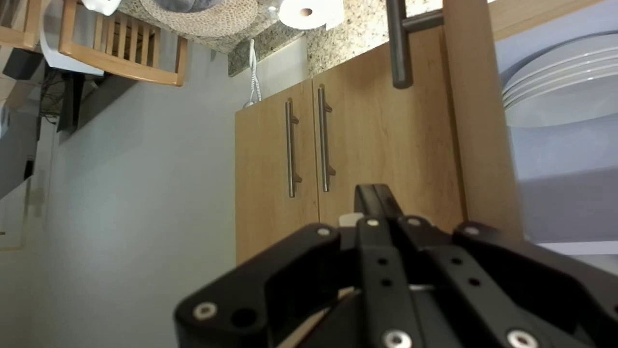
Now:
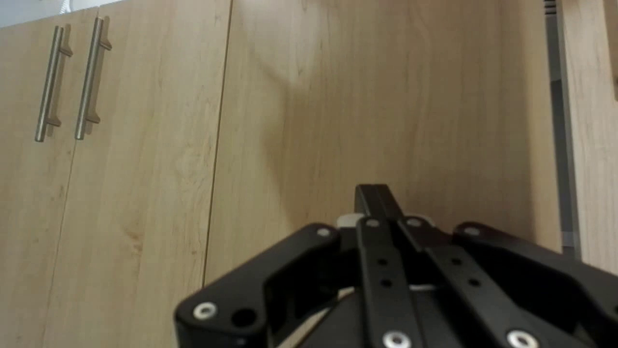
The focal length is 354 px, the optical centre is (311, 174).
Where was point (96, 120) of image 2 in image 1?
[333, 172]
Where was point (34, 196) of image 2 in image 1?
hidden
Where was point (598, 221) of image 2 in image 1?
out of view
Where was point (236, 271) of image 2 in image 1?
on the gripper
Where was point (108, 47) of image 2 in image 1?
[329, 110]
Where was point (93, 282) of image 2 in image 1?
hidden
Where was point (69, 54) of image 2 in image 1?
[296, 122]
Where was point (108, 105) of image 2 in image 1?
[340, 158]
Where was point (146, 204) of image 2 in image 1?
hidden
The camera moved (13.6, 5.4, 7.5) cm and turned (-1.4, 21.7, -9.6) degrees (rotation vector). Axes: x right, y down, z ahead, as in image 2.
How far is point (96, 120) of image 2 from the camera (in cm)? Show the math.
Match in image 1: (333, 172)
Lens distortion: small
With the camera's turn undone = (333, 172) rotated by (1.4, -21.7, 9.6) degrees = (196, 155)
Disparity in x = 196 - 96 = 100 px
Pixels from centre = 196 - 311 = -115 px
Depth = (focal length × move right - pixels from centre × move ahead) / disparity = (354 × 13.6 - (-115) × 7.5) / 100 = (4814.4 - (-862.5)) / 100 = 5676.9 / 100 = 56.8 cm
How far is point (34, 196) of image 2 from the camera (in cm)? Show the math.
Match in image 1: hidden, so can't triangulate
Depth by eye ≈ 59.0 cm
